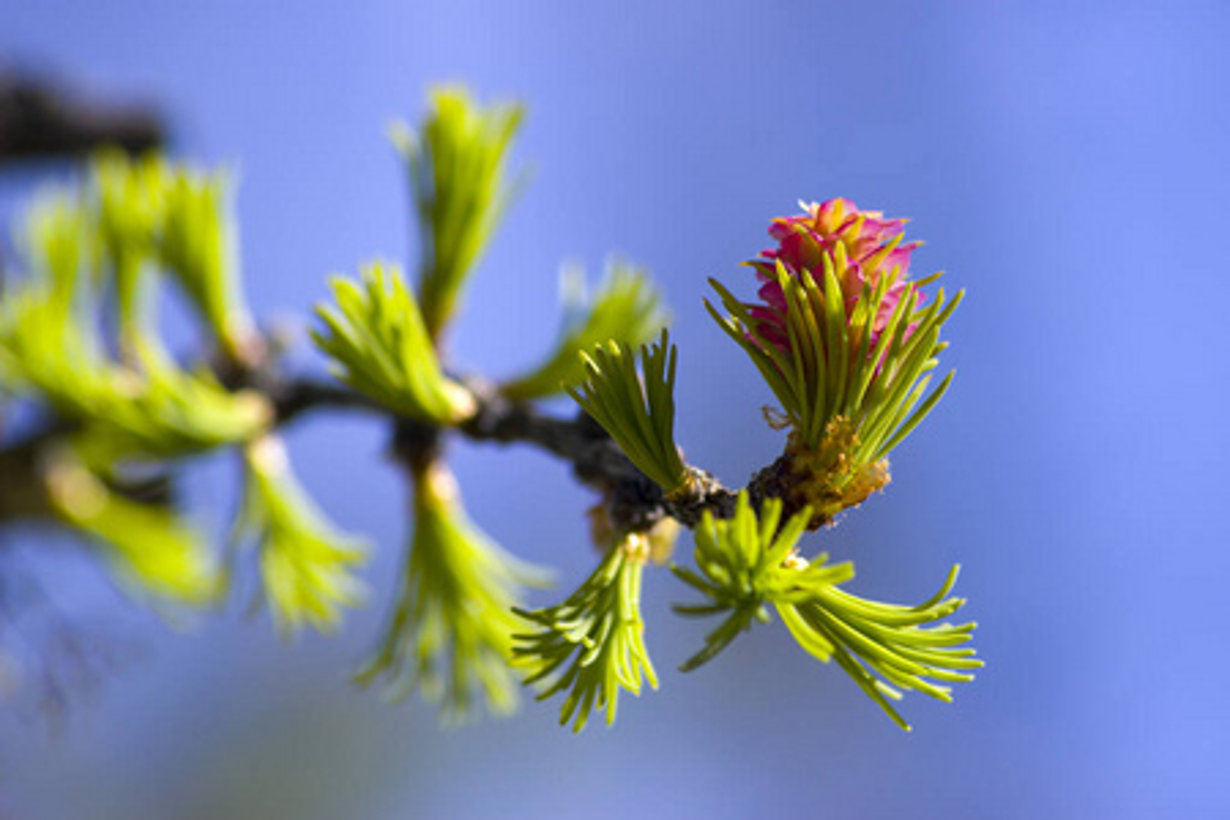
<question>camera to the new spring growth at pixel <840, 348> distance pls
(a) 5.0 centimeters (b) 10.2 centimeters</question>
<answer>(b)</answer>
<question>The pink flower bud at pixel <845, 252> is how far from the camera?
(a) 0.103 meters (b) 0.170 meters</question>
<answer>(a)</answer>
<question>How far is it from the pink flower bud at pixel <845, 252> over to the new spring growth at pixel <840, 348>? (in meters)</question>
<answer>0.006 meters</answer>
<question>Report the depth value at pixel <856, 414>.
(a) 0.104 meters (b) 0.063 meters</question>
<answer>(a)</answer>
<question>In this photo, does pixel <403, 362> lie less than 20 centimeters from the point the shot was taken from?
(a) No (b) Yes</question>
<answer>(b)</answer>
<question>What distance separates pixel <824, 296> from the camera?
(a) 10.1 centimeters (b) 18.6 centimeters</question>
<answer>(a)</answer>
